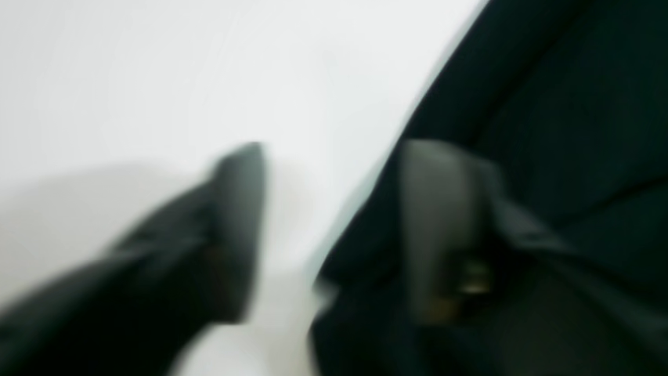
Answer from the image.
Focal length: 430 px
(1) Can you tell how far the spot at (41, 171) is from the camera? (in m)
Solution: The distance between the lens and the spot at (41, 171) is 0.16 m.
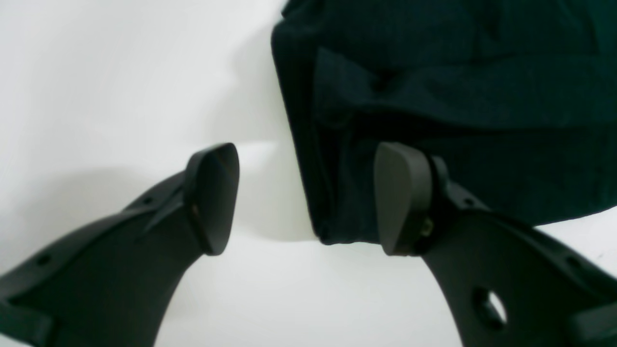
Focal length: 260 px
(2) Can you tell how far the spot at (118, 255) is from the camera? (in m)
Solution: The distance between the lens and the spot at (118, 255) is 0.06 m.
